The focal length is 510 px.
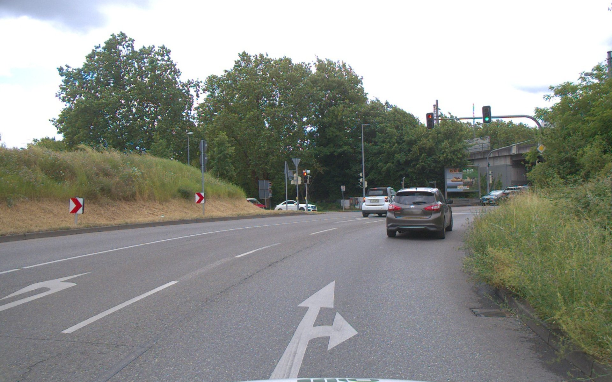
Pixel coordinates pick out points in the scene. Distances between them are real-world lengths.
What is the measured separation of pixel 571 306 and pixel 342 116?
60.9 metres

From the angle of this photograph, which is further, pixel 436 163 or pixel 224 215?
pixel 436 163

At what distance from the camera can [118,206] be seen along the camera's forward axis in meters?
22.5

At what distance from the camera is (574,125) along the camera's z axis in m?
25.6

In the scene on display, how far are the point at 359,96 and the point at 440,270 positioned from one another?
59.8 metres

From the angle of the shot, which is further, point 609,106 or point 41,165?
point 609,106

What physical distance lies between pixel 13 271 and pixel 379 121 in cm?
5652

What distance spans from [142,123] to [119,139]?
7.19 m

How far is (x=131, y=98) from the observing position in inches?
1933

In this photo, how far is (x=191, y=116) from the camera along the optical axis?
59.9 meters

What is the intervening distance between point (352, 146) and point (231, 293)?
59517 mm

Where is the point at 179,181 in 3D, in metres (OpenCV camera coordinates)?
(-7.57, -0.35, 29.57)

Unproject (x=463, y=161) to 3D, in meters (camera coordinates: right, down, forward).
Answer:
(16.93, -2.83, 57.15)

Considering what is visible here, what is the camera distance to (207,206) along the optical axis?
29.8 meters

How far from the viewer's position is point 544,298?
207 inches

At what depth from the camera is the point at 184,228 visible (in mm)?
19533

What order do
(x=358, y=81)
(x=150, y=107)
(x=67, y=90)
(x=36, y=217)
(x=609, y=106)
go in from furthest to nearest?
(x=358, y=81)
(x=150, y=107)
(x=67, y=90)
(x=609, y=106)
(x=36, y=217)

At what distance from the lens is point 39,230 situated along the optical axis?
1698 centimetres

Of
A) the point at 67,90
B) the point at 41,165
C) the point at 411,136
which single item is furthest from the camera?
the point at 411,136

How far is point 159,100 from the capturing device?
50.4m

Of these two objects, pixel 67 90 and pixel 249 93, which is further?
pixel 249 93

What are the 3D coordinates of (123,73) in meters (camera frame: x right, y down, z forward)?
(-18.64, -10.86, 51.14)

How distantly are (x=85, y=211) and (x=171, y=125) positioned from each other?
113 ft
